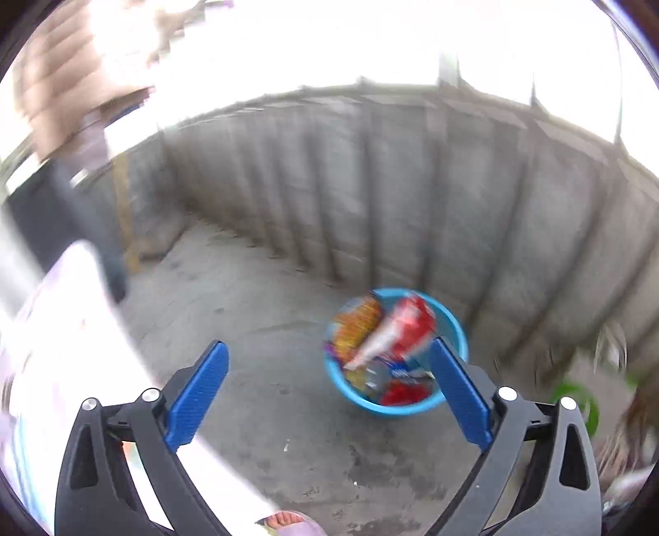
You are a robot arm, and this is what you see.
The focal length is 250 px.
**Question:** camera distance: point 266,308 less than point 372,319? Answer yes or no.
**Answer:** No

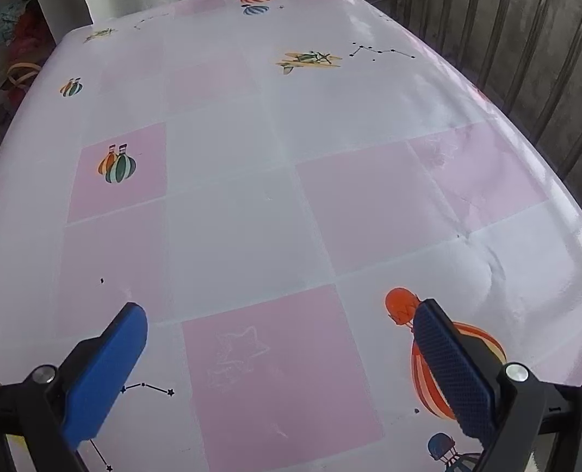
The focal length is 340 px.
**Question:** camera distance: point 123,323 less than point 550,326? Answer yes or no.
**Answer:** Yes

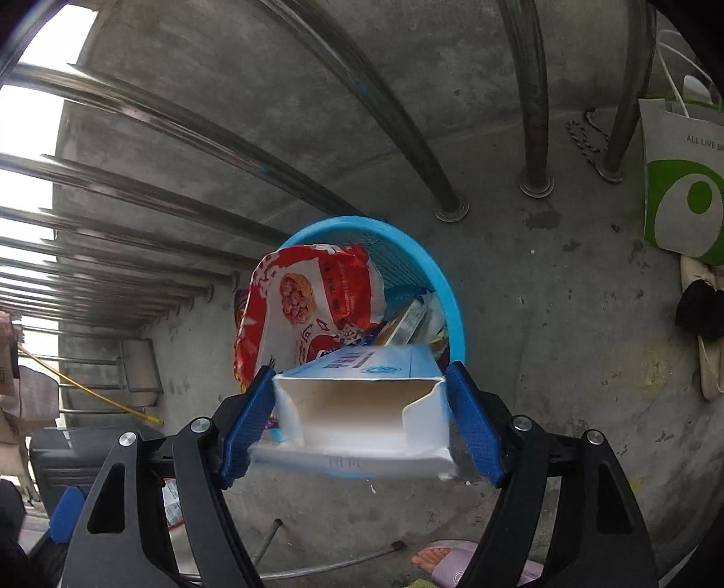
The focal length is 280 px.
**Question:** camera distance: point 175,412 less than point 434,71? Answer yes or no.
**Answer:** No

